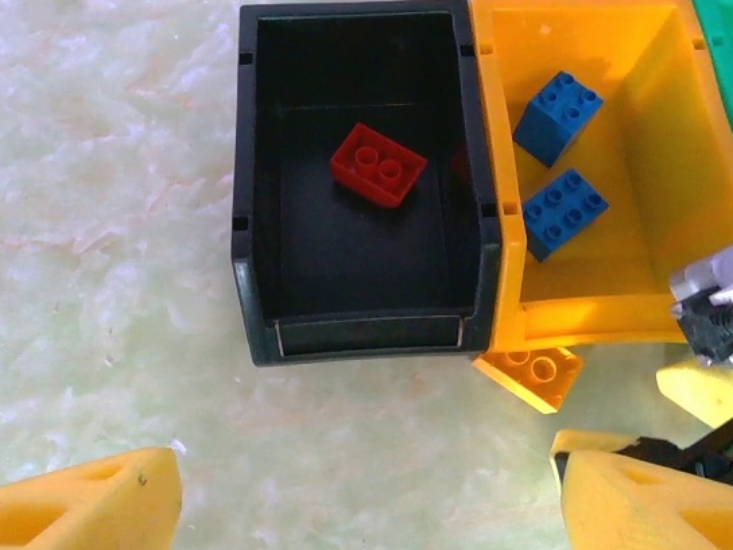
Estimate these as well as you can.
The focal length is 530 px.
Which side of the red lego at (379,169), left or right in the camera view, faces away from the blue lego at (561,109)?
left
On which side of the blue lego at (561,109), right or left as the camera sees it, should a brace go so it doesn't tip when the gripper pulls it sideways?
left
